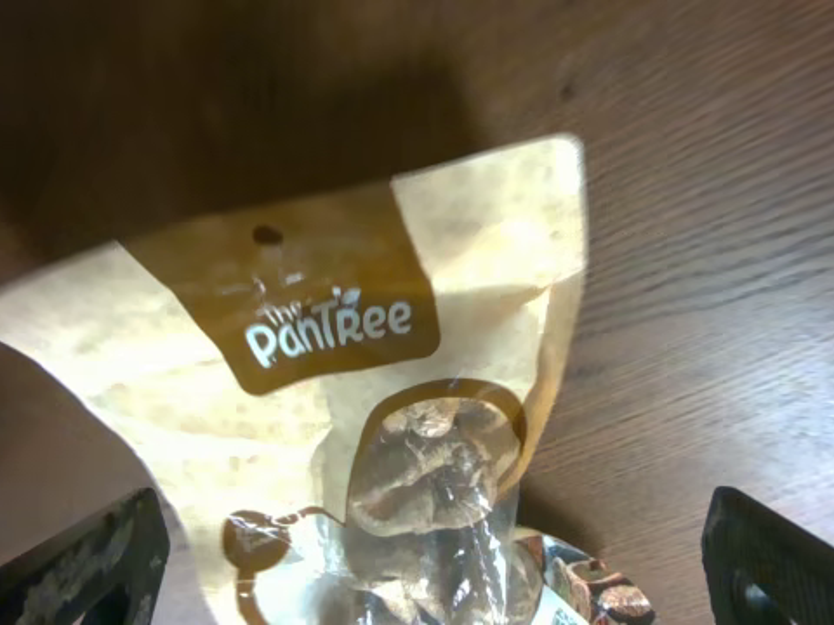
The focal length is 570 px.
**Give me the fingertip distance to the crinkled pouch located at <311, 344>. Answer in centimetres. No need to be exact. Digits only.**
9

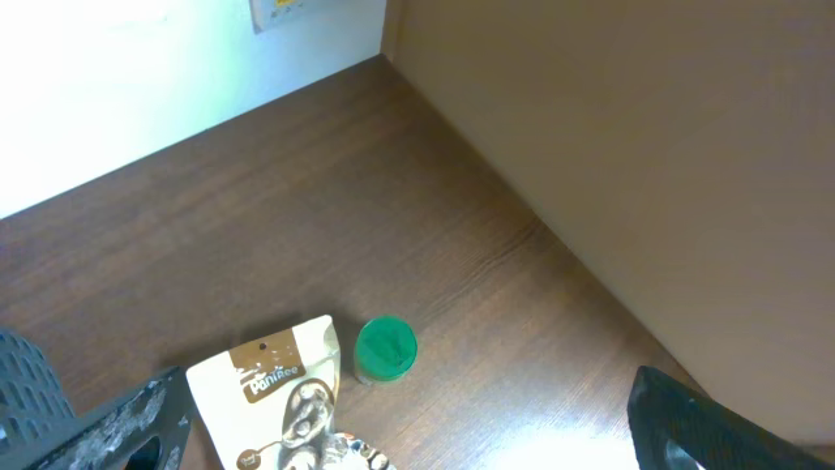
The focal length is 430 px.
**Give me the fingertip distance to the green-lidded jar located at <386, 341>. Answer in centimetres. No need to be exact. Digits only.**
37

